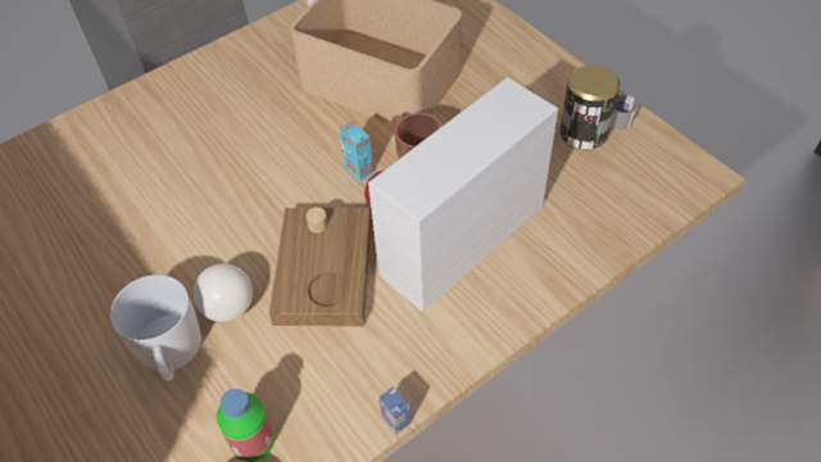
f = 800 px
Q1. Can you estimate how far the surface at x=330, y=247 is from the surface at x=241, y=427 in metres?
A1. 0.294

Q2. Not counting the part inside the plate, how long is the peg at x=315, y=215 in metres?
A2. 0.022

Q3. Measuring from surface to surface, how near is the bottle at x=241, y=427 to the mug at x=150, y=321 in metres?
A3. 0.091

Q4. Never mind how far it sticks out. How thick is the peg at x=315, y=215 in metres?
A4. 0.027

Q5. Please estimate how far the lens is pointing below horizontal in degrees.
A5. 53

